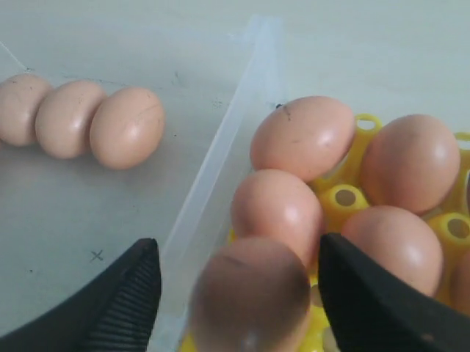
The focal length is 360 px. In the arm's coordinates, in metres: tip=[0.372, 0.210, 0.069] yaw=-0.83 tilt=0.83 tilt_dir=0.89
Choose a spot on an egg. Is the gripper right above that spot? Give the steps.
Egg: at (250, 294)
Where the gripper would land: (238, 263)
Offset right in the picture ≈ 0.005 m
Offset up in the picture ≈ -0.011 m
Picture right, in the arm's axes = (cos(yaw), sin(yaw)) = (cos(-0.83), sin(-0.83)) = (0.675, -0.738)
Picture up, in the arm's axes = (-sin(yaw), cos(yaw)) = (0.738, 0.675)
Move = offset right × picture right + offset up × picture up = 0.005 × (0.675, -0.738) + (-0.011) × (0.738, 0.675) = (-0.005, -0.011) m
Goal = tip + move = (0.372, 0.210) + (-0.005, -0.011) = (0.367, 0.199) m
Distance to move = √((-0.005)² + (-0.011)²) = 0.012 m
Lined up (within 0.02 m)? 0.012 < 0.02, so yes
